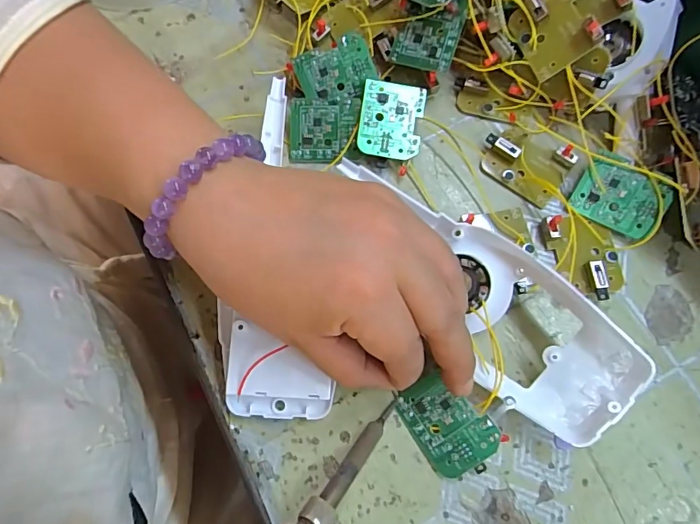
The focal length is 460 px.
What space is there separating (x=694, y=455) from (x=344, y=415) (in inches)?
6.31

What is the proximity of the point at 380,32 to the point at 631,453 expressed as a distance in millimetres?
253

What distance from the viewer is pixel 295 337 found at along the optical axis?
7.04 inches

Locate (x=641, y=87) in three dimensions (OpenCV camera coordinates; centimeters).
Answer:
(15.0, -9.0, 23.6)

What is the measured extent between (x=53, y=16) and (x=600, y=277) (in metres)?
0.274

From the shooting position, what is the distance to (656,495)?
0.204 m

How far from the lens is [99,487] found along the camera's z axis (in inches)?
9.28

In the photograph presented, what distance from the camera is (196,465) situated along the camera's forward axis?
0.360 meters

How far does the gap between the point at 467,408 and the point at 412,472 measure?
3.9 centimetres

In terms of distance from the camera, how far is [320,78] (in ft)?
0.844

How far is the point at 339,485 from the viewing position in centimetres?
18.0

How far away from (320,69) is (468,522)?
0.783 feet

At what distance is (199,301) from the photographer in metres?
0.235

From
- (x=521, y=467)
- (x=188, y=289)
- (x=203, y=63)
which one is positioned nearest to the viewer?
(x=521, y=467)

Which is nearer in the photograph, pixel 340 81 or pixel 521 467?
pixel 521 467

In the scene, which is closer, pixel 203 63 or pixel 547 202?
pixel 547 202

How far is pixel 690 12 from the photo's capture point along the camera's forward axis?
0.244m

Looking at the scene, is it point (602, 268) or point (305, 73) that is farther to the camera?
point (305, 73)

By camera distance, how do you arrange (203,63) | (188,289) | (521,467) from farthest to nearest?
(203,63)
(188,289)
(521,467)

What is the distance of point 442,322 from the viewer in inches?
6.84

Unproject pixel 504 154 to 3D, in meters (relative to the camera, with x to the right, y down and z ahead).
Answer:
(0.084, -0.058, 0.250)

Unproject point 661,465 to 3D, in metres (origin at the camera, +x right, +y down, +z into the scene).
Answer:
(0.142, 0.093, 0.208)

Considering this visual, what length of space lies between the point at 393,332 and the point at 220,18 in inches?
9.27
